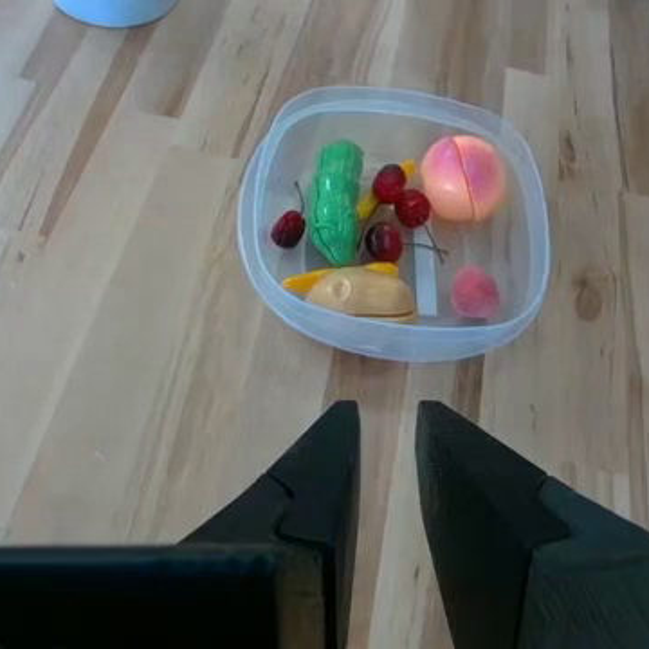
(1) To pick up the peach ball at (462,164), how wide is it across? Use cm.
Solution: About 4.9 cm.
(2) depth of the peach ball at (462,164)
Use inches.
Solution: About 13.4 in.
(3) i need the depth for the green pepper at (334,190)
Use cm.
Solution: About 33.7 cm.
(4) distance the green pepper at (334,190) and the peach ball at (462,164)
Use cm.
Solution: About 7.7 cm.
